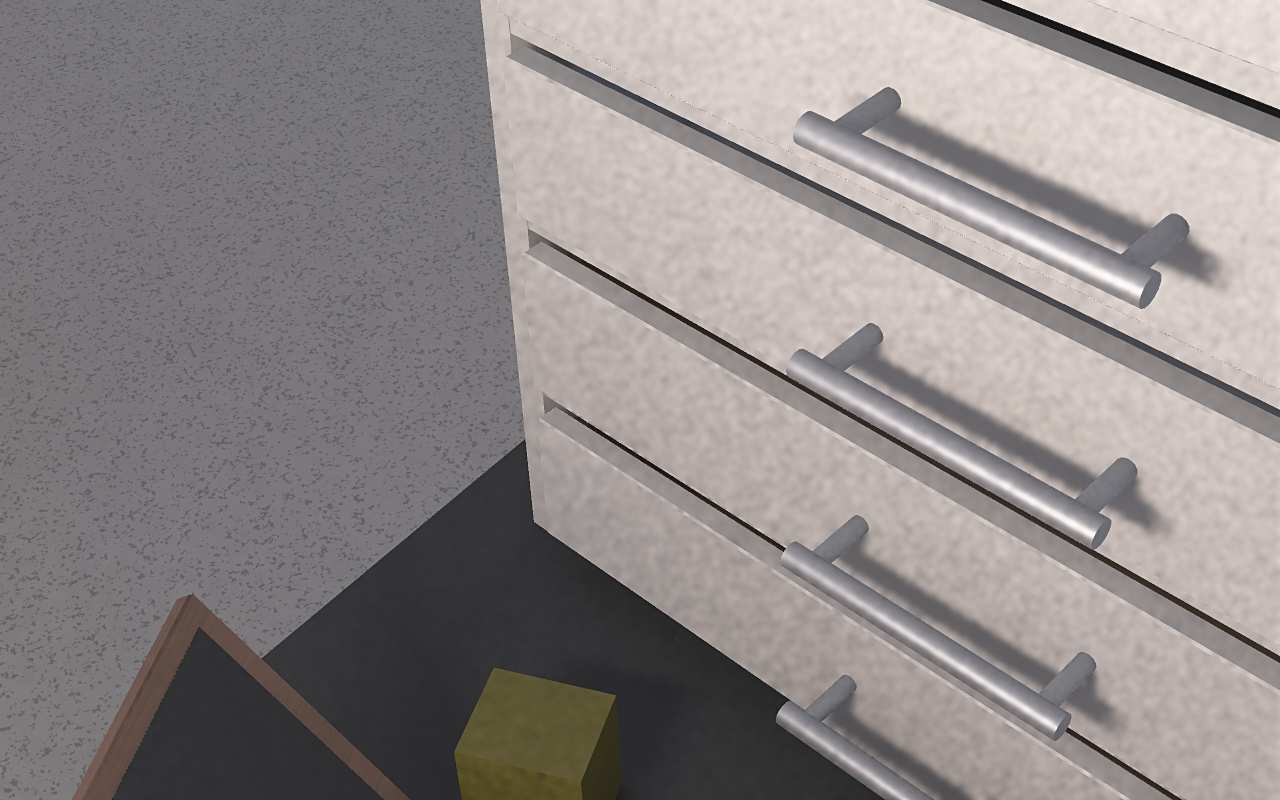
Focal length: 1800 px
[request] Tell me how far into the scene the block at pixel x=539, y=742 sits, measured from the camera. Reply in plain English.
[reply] Roughly 28.6 inches from the viewpoint.
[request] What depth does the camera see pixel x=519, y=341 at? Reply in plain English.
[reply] Around 32.3 inches.
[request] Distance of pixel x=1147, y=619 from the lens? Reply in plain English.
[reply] Somewhere near 23.6 inches.
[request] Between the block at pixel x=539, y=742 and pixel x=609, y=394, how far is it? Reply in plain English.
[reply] Approximately 5.9 inches.
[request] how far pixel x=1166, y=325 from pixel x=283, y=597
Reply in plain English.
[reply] Roughly 64.4 inches in a straight line.
